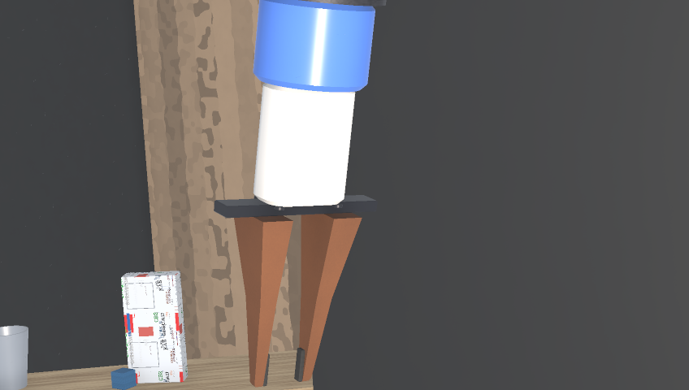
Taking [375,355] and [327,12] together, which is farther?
[375,355]

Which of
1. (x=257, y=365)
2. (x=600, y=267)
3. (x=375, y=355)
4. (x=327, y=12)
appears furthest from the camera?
(x=375, y=355)

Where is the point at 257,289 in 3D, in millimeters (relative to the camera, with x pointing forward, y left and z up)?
(635, 43, -47)

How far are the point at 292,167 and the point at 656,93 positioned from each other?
0.643 ft

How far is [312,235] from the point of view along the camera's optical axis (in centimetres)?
65.5

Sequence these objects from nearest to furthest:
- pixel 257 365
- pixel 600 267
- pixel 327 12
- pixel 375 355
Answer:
1. pixel 327 12
2. pixel 257 365
3. pixel 600 267
4. pixel 375 355

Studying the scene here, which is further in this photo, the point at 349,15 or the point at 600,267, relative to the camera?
the point at 600,267

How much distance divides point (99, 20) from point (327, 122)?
3522 mm

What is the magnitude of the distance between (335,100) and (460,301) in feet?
0.569

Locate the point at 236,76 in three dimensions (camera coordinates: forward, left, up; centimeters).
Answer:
(389.9, 33.1, 36.4)

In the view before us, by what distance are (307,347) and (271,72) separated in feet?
0.492

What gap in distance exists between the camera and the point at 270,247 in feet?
2.047

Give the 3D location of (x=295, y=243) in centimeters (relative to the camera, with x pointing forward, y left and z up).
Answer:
(384.9, 14.9, -14.7)

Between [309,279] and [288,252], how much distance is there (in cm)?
321.8

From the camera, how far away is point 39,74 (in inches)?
151.34

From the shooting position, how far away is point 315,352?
666 mm

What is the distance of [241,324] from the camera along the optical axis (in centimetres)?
403.9

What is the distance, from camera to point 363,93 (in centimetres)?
75.1

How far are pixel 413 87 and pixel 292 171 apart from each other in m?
0.140

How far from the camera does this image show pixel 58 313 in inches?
155.03

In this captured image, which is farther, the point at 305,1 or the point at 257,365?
the point at 257,365

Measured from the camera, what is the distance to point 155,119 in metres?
4.147

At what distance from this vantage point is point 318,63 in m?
0.600
